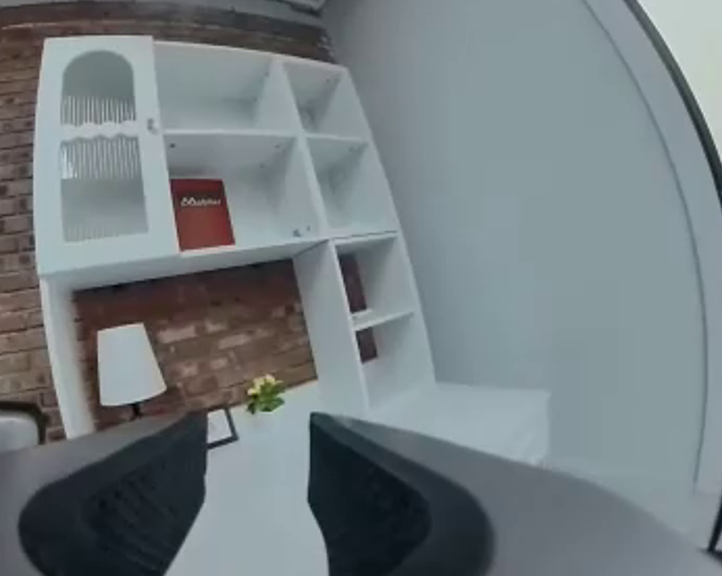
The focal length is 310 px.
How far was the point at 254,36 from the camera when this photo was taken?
1200 millimetres

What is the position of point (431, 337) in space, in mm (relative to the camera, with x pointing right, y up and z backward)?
(302, -210, -1383)

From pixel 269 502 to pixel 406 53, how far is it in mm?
1581

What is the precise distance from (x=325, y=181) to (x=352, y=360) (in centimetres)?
68.3

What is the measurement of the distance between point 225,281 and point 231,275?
32mm

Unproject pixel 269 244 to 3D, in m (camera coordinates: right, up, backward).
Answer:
(-0.224, 0.109, -0.752)

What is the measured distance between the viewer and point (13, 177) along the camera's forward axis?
53.5 centimetres

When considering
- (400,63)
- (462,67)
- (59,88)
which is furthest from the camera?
(400,63)

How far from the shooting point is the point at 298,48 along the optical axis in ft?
4.462

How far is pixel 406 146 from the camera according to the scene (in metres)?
1.289

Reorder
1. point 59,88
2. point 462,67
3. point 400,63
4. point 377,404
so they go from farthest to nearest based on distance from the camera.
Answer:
1. point 400,63
2. point 462,67
3. point 377,404
4. point 59,88

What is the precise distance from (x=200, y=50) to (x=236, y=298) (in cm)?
80.9

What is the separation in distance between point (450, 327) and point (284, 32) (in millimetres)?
1653

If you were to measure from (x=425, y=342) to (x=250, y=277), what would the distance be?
2.032ft

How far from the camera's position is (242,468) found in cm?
65.4

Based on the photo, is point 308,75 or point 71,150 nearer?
point 71,150

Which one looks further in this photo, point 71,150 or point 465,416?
point 465,416

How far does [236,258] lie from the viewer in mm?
797

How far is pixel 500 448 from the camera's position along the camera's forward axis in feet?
2.092

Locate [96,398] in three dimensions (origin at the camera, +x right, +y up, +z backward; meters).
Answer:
(-0.720, -0.343, -0.661)

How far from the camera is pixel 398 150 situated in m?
1.324

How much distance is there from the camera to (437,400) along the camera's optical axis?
3.035ft

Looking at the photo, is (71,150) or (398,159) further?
(398,159)
